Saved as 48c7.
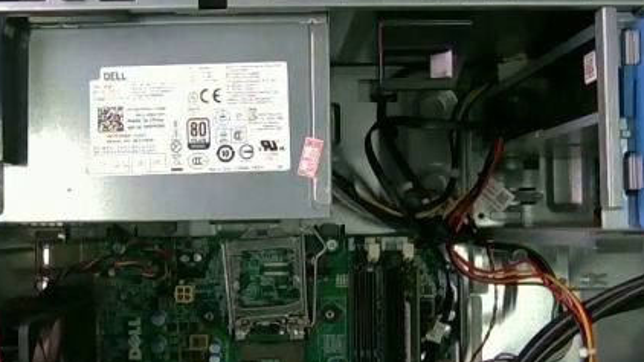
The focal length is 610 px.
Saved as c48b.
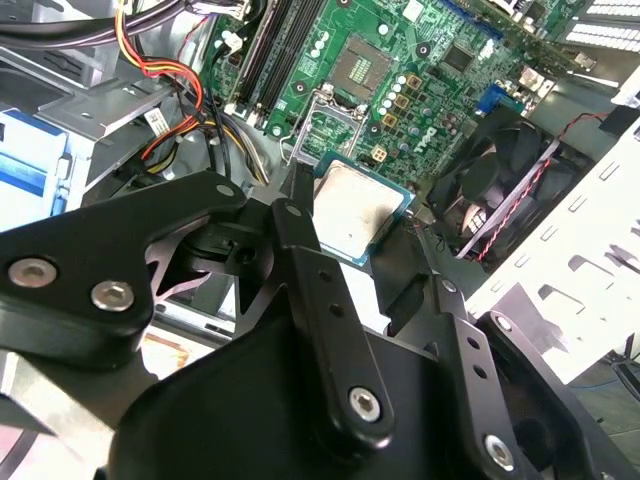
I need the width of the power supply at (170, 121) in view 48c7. The width across the power supply at (170, 121) in view 48c7 works out to 78 millimetres.
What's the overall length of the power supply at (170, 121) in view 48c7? At full length, the power supply at (170, 121) in view 48c7 measures close to 117 millimetres.
